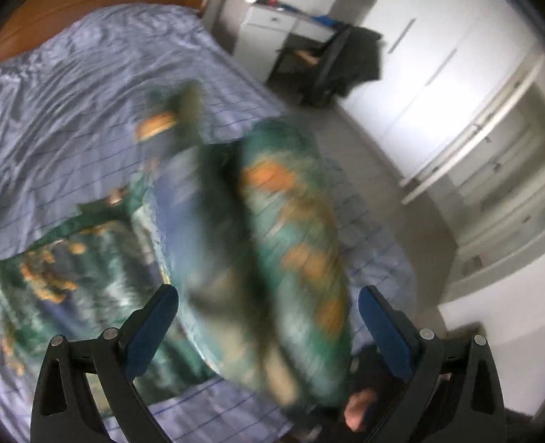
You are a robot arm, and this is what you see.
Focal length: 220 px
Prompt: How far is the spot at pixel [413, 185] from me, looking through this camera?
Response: around 6.0 feet

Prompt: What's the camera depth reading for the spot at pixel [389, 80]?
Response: around 4.8 feet

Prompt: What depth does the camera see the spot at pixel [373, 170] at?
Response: around 5.4 feet

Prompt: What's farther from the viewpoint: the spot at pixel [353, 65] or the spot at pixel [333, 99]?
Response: the spot at pixel [333, 99]

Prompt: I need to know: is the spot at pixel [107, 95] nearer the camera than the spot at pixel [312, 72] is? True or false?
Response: true

